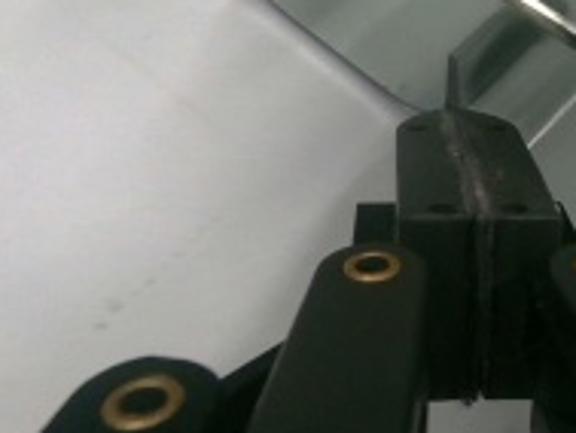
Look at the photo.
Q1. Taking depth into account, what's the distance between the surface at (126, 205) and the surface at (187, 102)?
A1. ~0.9in

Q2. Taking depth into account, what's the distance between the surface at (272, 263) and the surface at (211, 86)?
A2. ~1.5in

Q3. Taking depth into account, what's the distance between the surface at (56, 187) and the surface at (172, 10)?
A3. ~1.6in

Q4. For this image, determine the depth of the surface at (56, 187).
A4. ~5.0in

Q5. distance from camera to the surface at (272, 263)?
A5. ~4.5in

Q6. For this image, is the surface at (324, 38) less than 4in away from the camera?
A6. no

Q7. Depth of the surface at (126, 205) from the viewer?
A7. ~4.9in

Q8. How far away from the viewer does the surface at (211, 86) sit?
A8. ~5.1in

